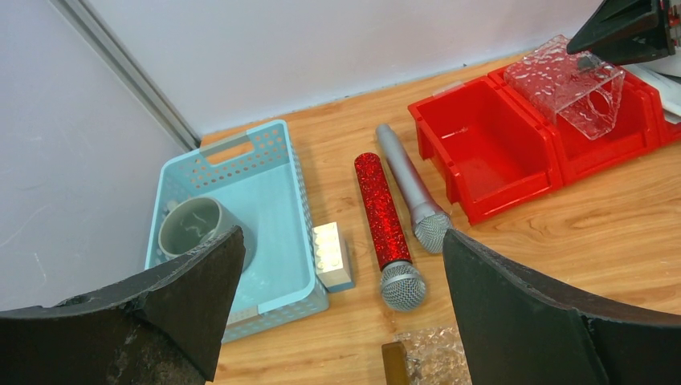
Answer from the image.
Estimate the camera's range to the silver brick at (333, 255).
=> 398 mm
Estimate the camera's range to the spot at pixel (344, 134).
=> 602 mm
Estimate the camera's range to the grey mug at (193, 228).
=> 478 mm
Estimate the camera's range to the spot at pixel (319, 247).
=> 408 mm
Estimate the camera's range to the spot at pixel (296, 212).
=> 521 mm
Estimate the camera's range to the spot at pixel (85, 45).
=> 523 mm
